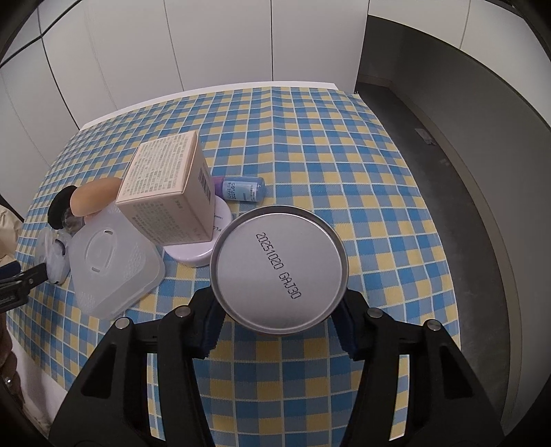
I want to know how far the surface at (150, 102) is from the tin near (279, 268). I need it in centimeters.
33.7 centimetres
How far do you reckon the surface at (128, 148) is from the surface at (284, 111), in centimeters?
18.6 centimetres
At what distance from the camera does the tin near (279, 268) appear, in centimeters?
8.1 centimetres
Between the surface at (300, 153) and the surface at (451, 215), what's the distance, in centimeters?
88.0 centimetres
Distance from the surface at (336, 352) to the surface at (321, 286), in centimeters?
5.4 centimetres
Estimate depth: the surface at (150, 102). I need it in centimeters.
25.8 centimetres
What is the depth value of the surface at (321, 286), in centimeters?
7.8 centimetres
